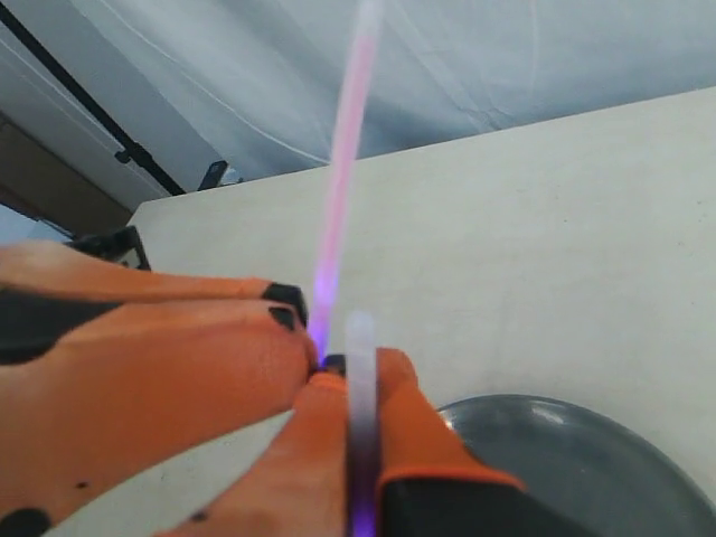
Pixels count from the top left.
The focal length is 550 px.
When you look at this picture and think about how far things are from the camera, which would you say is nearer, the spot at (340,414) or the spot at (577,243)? the spot at (340,414)
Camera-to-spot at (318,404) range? 9.3 cm
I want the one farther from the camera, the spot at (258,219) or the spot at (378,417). the spot at (258,219)
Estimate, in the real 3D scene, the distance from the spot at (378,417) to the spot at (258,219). 66.1 cm
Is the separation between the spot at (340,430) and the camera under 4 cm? no
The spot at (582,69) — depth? 53.9 cm
